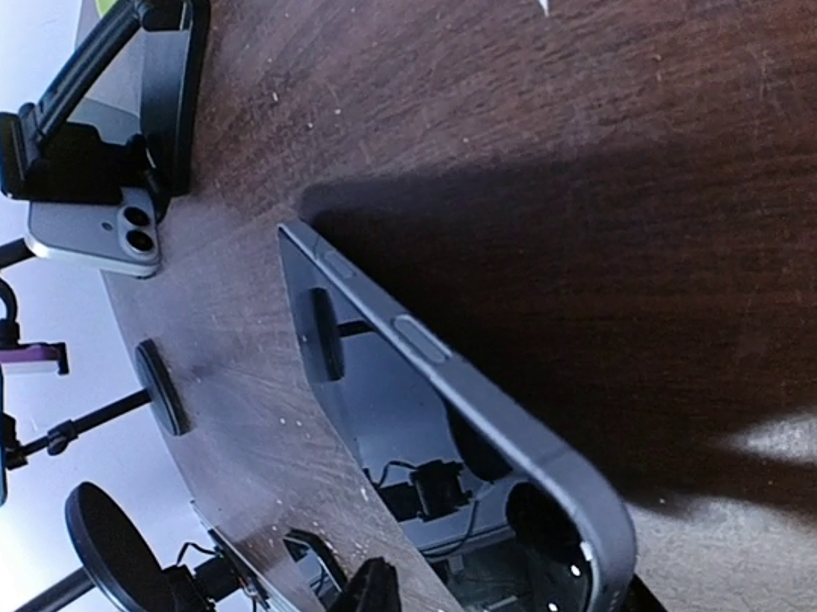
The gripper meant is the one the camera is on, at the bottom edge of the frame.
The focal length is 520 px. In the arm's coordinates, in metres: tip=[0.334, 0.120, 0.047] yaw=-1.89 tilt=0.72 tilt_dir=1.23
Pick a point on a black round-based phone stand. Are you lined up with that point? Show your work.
Black round-based phone stand: at (122, 567)
Spot straight below the gripper: (594, 486)
Error right in the picture ≈ -0.240 m
Error up in the picture ≈ -0.156 m
Picture right, in the arm's axes = (cos(yaw), sin(yaw)) = (cos(-1.89), sin(-1.89)) = (-0.314, -0.949)
Picture up, in the arm's axes = (-sin(yaw), cos(yaw)) = (0.949, -0.314)
Move = error right × picture right + error up × picture up = -0.240 × (-0.314, -0.949) + (-0.156) × (0.949, -0.314) = (-0.073, 0.277) m
Goal = tip + move = (0.334, 0.120) + (-0.073, 0.277) = (0.261, 0.397) m
Distance to move = √((-0.073)² + 0.277²) = 0.286 m
Lined up (within 0.02 m)? 0.286 ≥ 0.02, so no
